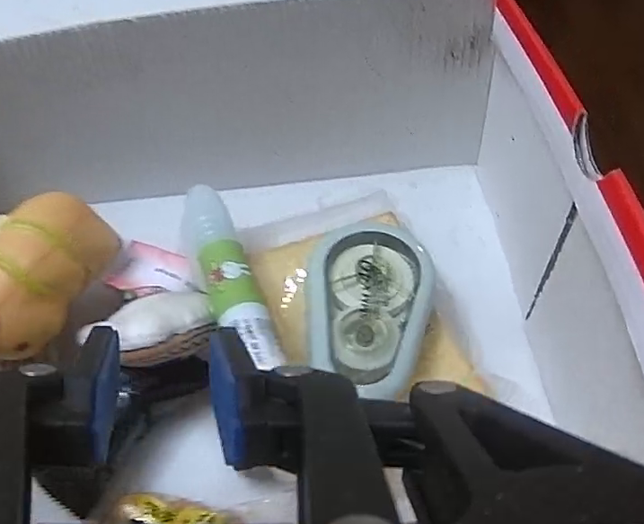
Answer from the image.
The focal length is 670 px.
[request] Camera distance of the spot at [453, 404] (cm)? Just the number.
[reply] 9.4
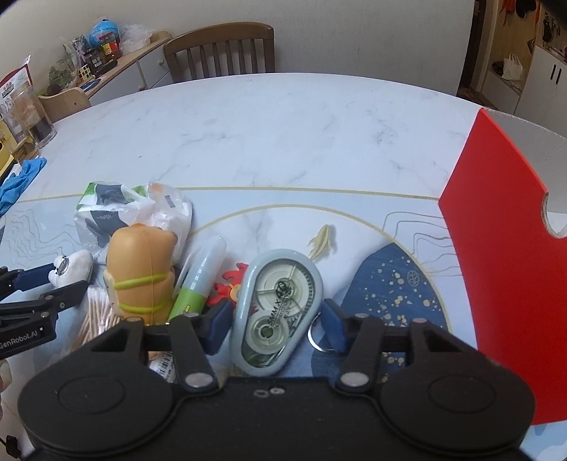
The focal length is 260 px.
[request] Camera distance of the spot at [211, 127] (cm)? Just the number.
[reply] 31.3
